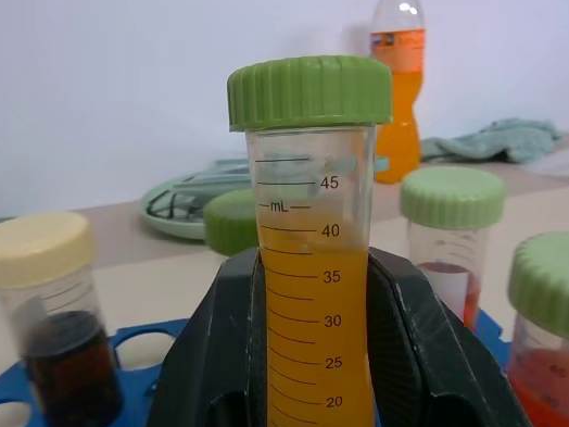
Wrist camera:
Tell me how far it is between the dark tube near (46, 333) and the spot at pixel (206, 334). [inches] No need to be exact. Format: JSON
Answer:
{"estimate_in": 4}
Tell me which of the dark tube near (46, 333) and the spot at pixel (387, 61) is more distant from the lens. Format: JSON
Answer:
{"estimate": "spot at pixel (387, 61)"}
Let me know the depth of the yellow tube near (316, 342). [inches] No need to be exact. Format: JSON
Answer:
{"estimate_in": 4}
The spot at pixel (361, 336) — depth (inches)? No need to be exact. Format: JSON
Answer:
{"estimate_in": 4}
what is distance of the spot at pixel (29, 317) to the camera
[inches] No need to be exact. Format: JSON
Answer:
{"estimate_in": 5}
